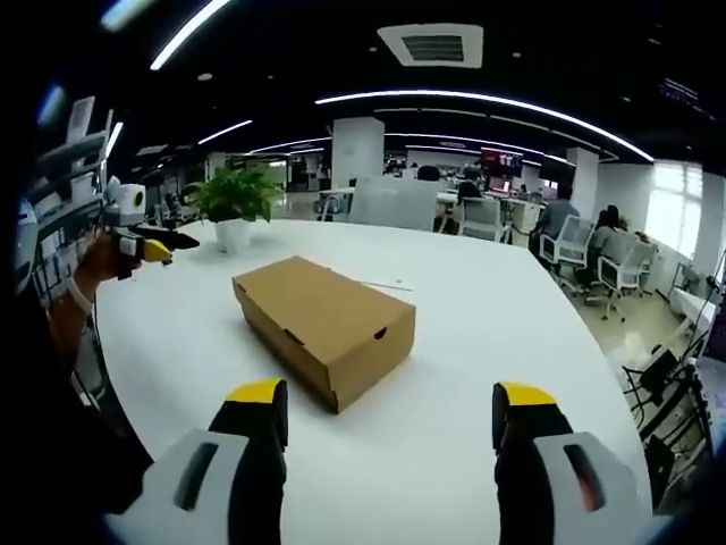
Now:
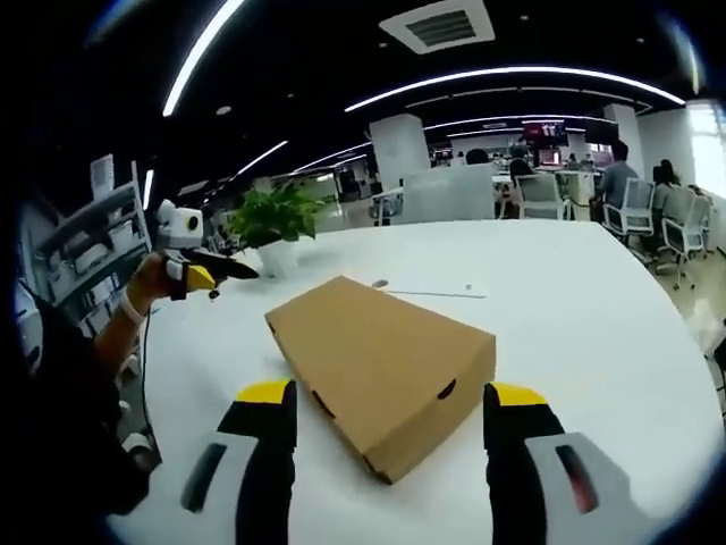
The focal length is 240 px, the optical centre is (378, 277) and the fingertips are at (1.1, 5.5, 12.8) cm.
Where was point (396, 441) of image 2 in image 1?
[346, 362]
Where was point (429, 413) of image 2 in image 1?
[368, 347]
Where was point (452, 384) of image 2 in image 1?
[383, 330]
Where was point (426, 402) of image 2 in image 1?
[367, 337]
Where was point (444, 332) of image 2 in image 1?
[378, 300]
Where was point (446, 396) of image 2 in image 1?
[380, 338]
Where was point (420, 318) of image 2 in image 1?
[361, 290]
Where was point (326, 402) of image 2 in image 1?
[296, 335]
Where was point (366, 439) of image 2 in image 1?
[327, 355]
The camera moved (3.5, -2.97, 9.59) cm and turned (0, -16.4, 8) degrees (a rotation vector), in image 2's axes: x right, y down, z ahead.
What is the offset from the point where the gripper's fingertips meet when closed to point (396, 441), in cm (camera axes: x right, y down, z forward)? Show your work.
Same point in image 1: (346, 362)
Lens distortion: too large to triangulate
Depth by eye ≈ 14.4 cm
Right of the camera ≈ 1.3 cm
Down from the camera ≈ 11.8 cm
Offset = (right, down, depth) − fingertips = (1.3, 11.8, 14.4) − (1.1, 5.5, 12.8) = (0.2, 6.3, 1.6) cm
Between the fingers? no
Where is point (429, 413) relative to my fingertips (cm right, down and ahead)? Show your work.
Same point in image 1: (368, 347)
Lens distortion: too large to triangulate
Depth by eye ≈ 16.0 cm
Right of the camera ≈ 3.9 cm
Down from the camera ≈ 10.5 cm
Offset = (right, down, depth) − fingertips = (3.9, 10.5, 16.0) − (1.1, 5.5, 12.8) = (2.8, 5.0, 3.2) cm
Between the fingers? no
